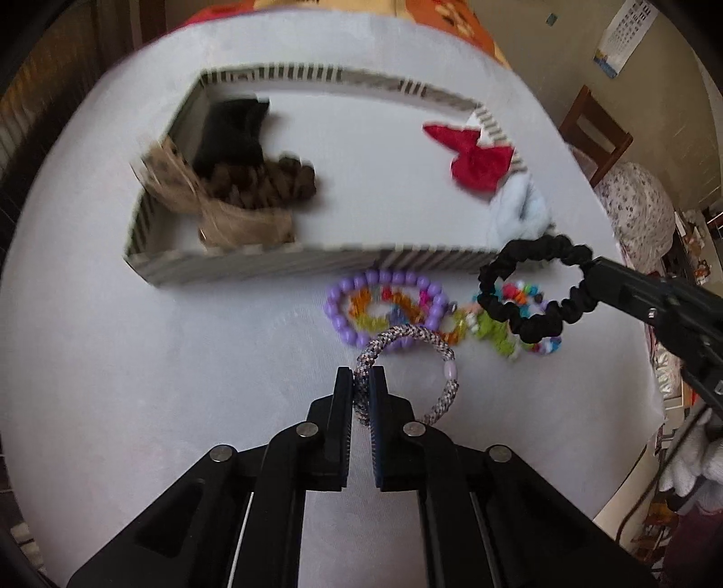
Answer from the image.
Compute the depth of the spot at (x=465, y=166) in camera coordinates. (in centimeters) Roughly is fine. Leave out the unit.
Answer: 22
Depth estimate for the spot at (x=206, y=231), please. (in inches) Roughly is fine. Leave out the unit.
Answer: 5
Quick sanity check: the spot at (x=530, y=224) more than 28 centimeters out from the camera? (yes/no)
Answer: No.
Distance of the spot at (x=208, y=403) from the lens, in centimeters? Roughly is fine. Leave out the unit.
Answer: 13
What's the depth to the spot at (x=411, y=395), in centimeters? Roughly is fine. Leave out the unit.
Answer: 16
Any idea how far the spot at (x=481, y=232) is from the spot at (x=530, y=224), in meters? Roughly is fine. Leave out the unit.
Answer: 0.05
